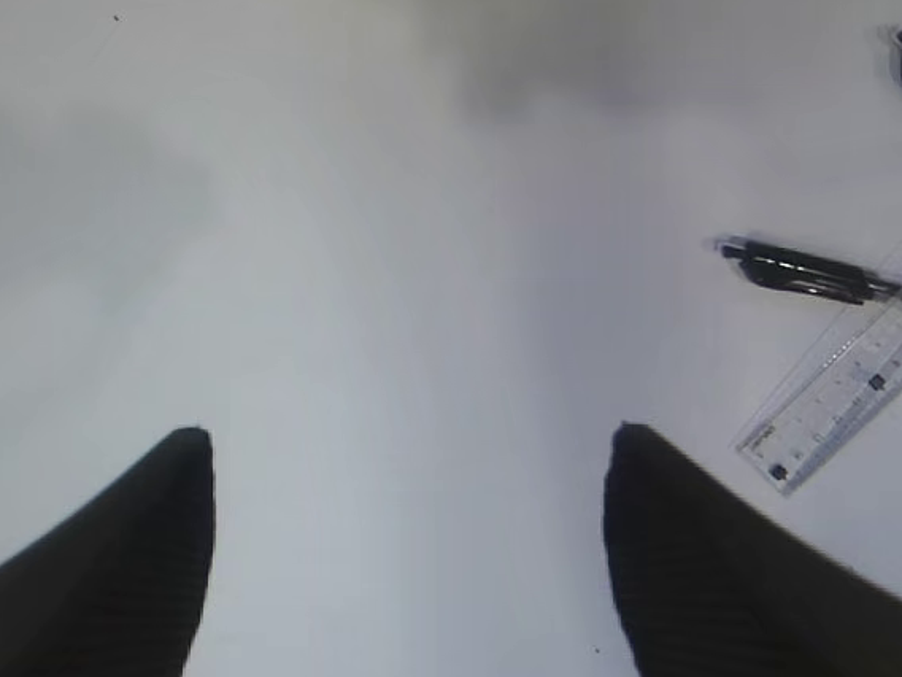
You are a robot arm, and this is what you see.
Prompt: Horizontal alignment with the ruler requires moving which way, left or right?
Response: Right.

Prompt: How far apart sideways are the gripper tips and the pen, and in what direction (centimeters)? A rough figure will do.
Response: Right by 14 centimeters.

